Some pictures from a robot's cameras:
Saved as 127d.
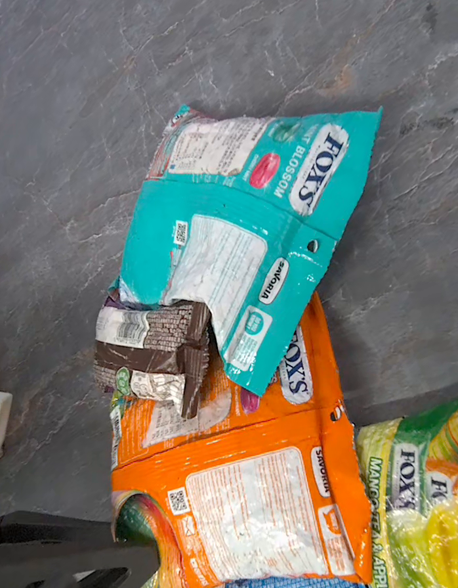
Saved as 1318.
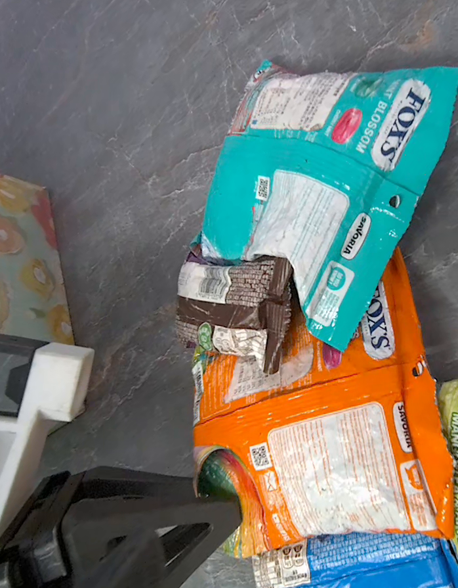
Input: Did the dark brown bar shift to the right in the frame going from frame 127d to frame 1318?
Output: yes
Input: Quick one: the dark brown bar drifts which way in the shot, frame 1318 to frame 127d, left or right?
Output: left
